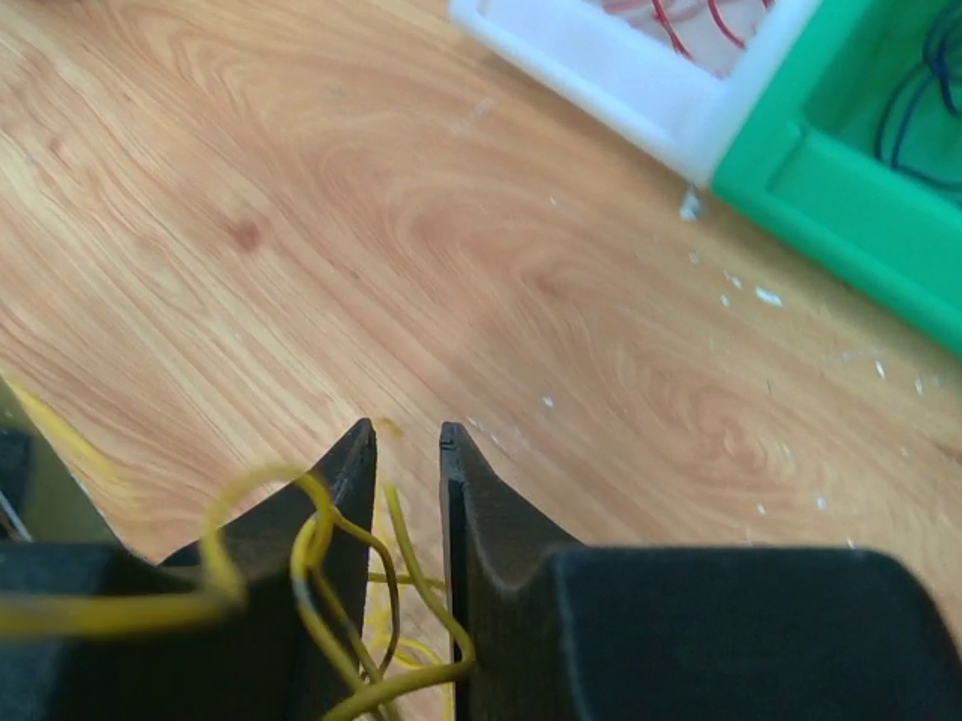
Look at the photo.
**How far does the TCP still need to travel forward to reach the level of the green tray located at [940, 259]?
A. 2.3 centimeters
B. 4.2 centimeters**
B.

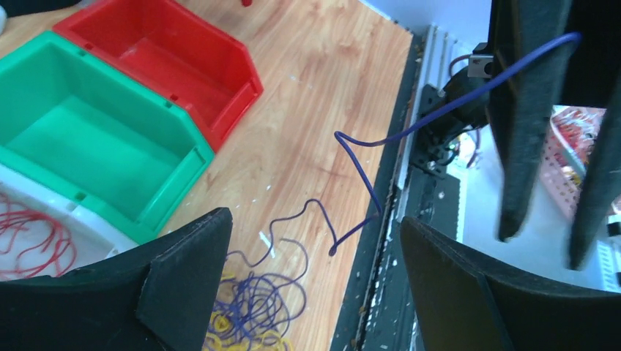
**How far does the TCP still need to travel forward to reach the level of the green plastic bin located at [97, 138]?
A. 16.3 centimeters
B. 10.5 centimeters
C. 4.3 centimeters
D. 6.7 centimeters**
A.

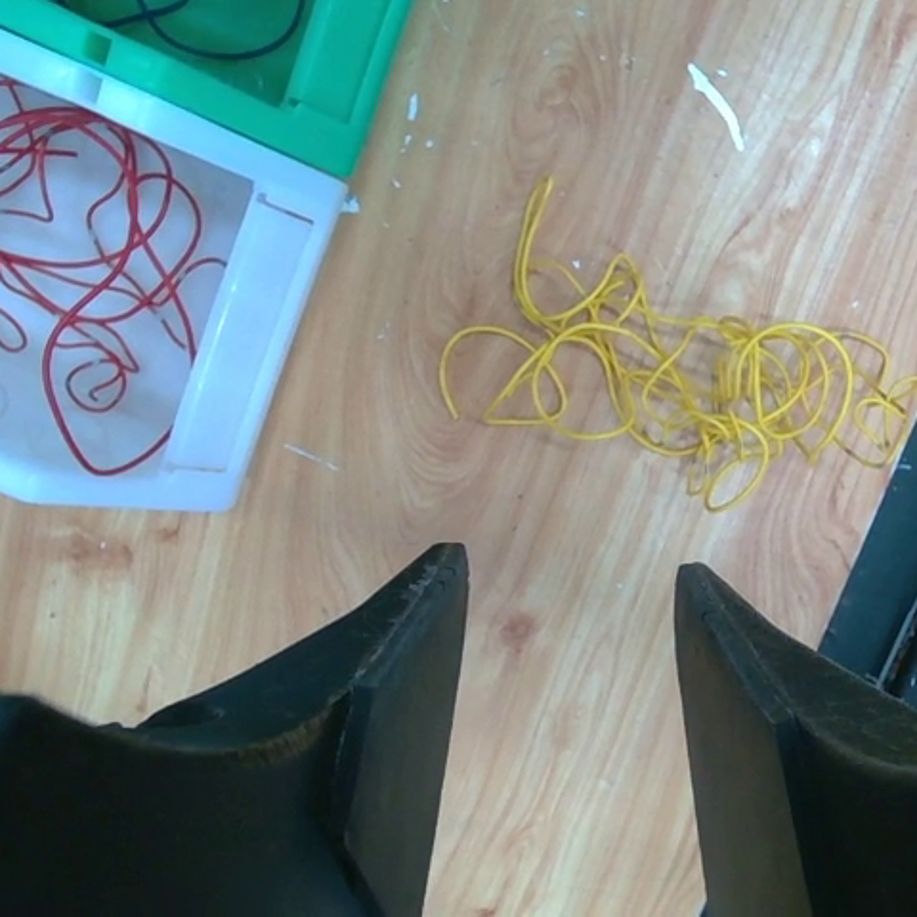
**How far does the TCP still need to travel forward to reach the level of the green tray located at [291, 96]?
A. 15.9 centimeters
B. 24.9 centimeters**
A.

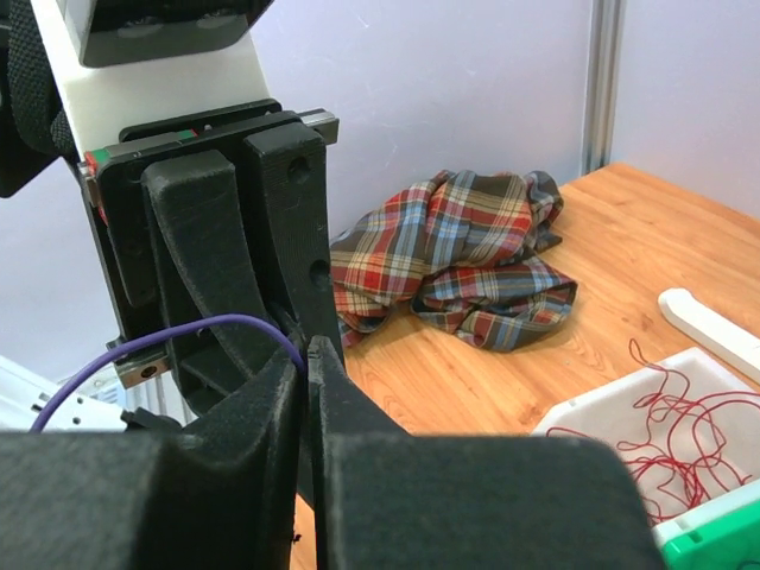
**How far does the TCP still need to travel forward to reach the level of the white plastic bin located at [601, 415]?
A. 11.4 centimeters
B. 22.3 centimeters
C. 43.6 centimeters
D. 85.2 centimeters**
A.

